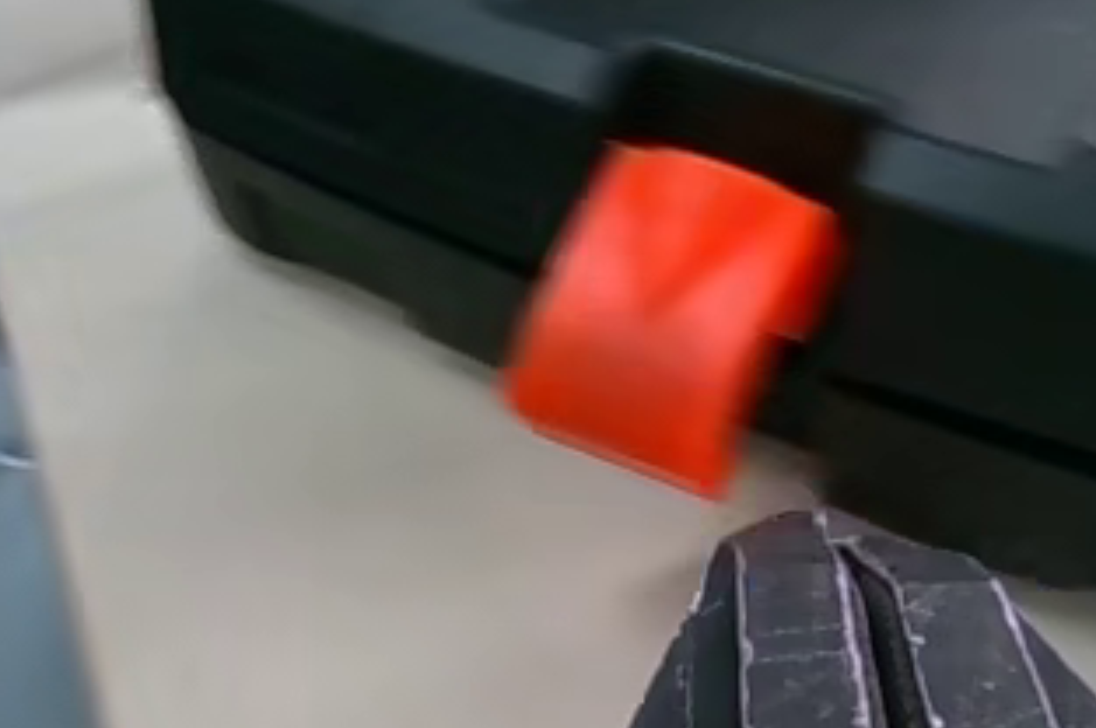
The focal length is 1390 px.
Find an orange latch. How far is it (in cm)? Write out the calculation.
Location: (691, 264)
Endpoints: (601, 452), (740, 174)
Size in the image = √((740 − 601)² + (452 − 174)²) = 311 px
Real size ≈ 3.7 cm
Depth = focal length × real size ÷ size in the image = 1390 × 3.7 ÷ 311 = 16.5 cm
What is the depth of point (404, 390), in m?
0.220
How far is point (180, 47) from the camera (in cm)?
21.2
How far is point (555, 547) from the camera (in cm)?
19.7
